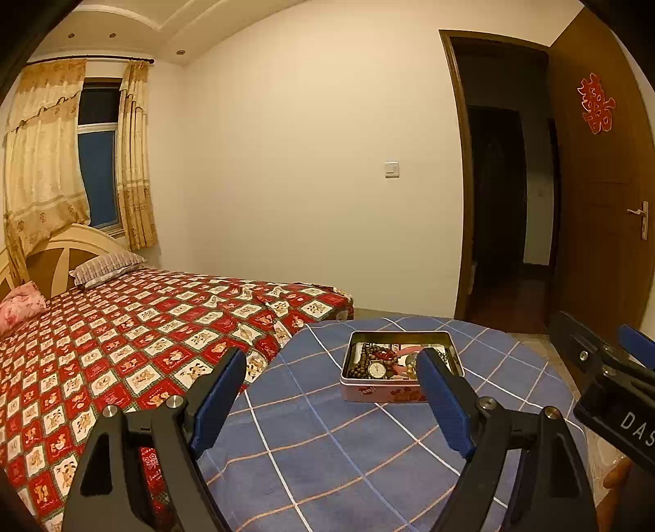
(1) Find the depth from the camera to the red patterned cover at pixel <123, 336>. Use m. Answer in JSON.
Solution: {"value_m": 0.571}
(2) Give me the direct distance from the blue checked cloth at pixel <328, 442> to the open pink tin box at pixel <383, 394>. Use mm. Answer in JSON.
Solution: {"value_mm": 113}
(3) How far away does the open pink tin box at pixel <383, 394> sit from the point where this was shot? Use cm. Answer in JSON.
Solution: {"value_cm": 35.3}
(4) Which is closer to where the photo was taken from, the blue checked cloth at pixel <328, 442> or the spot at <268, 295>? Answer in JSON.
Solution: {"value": "blue checked cloth at pixel <328, 442>"}
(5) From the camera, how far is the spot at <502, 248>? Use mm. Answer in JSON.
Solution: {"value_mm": 2541}
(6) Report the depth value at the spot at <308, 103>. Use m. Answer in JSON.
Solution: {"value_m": 1.394}
